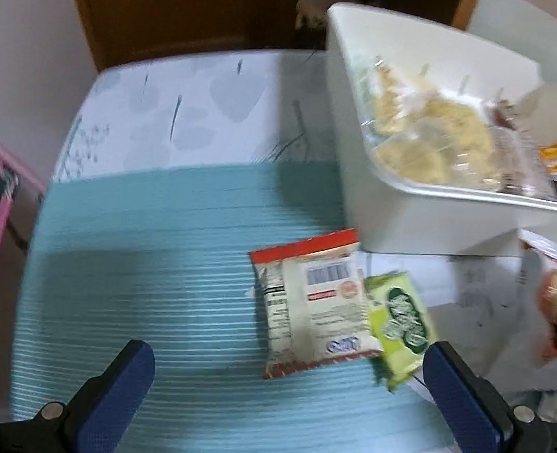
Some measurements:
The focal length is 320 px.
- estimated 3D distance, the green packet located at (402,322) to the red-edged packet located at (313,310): 5.7 cm.
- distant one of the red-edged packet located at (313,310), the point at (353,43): The point at (353,43).
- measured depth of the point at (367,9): 26.7 cm.
